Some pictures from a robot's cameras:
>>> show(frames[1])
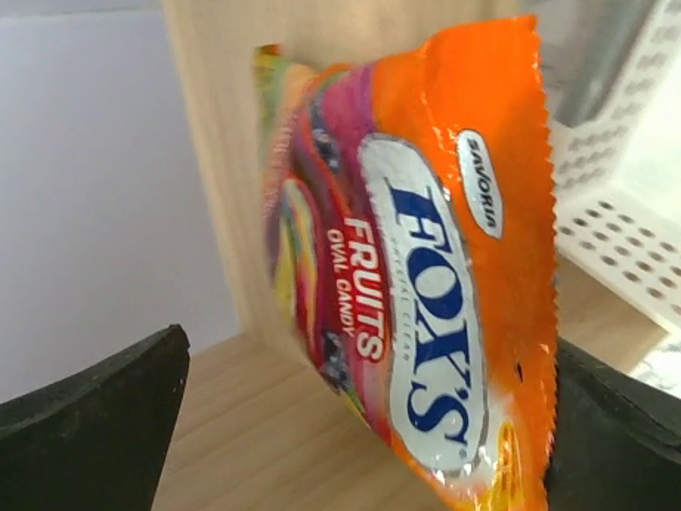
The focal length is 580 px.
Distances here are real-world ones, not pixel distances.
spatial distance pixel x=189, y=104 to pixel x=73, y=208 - 233 mm
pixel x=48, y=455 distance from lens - 87 mm
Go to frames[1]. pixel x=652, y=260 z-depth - 319 mm
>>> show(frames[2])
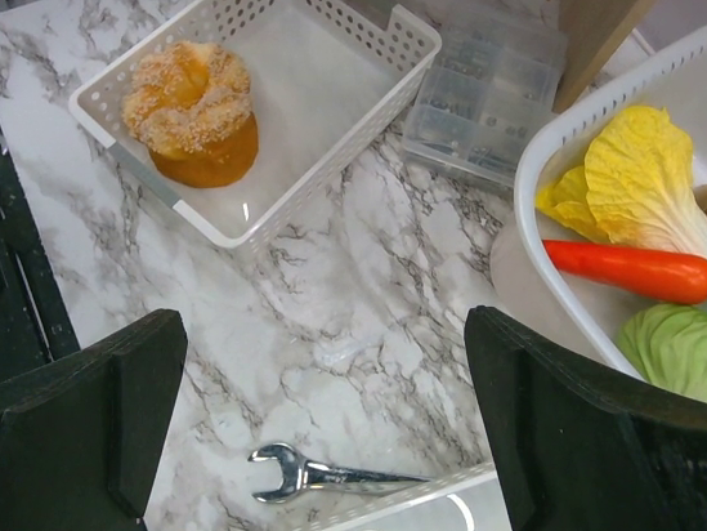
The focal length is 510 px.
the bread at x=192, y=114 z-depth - 434 mm
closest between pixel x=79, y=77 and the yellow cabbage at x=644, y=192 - the yellow cabbage at x=644, y=192
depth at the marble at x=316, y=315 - 475 mm
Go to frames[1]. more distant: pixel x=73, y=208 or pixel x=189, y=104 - pixel x=73, y=208
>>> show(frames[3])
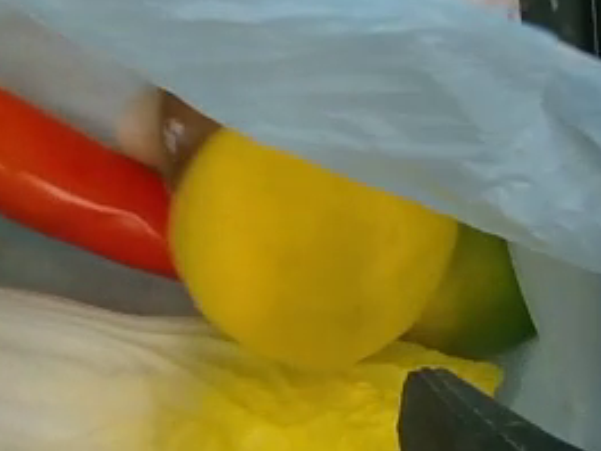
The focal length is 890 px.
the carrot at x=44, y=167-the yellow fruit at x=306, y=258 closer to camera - the yellow fruit
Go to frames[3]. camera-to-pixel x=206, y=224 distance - 236 mm
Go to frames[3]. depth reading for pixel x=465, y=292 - 253 mm
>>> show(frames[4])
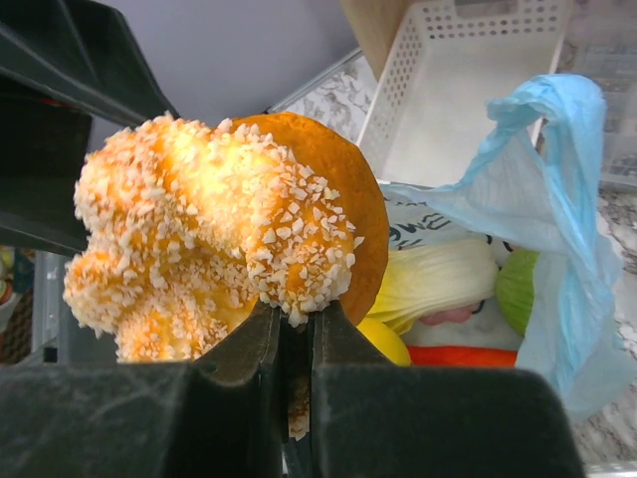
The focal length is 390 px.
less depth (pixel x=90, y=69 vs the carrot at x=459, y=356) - pixel x=90, y=69
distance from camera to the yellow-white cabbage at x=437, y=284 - 417 mm
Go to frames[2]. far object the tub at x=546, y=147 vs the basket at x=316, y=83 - the basket
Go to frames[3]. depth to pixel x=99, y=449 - 277 mm
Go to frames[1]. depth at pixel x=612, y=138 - 329 mm
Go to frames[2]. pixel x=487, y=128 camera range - 508 mm
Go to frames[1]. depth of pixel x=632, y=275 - 306 mm
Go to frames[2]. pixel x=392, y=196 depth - 519 mm
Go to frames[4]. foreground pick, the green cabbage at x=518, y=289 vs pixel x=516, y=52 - the green cabbage at x=518, y=289
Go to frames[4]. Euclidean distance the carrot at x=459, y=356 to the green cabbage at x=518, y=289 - 110 mm
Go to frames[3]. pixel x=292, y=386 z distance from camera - 254 mm
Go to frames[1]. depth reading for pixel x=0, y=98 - 462 mm
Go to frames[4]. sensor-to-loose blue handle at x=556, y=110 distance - 141 mm
